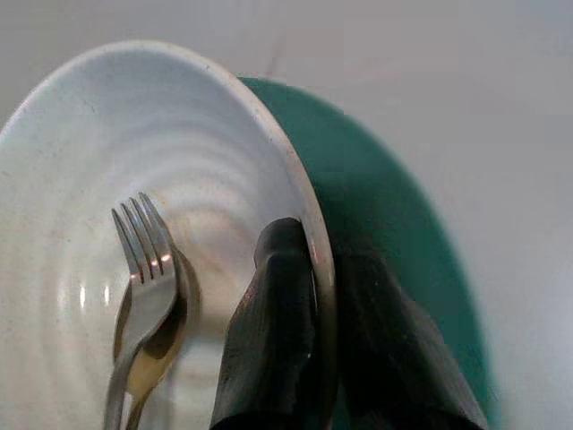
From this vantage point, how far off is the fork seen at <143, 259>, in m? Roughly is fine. 0.15
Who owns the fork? The photo can't tell me that.
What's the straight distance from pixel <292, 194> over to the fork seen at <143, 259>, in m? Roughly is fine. 0.10
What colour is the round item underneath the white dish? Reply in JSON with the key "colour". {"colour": "green"}
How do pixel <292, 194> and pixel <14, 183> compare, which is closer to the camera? pixel <292, 194>
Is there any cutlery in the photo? Yes, there is cutlery in the photo.
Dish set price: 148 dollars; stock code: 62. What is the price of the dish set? 148 dollars
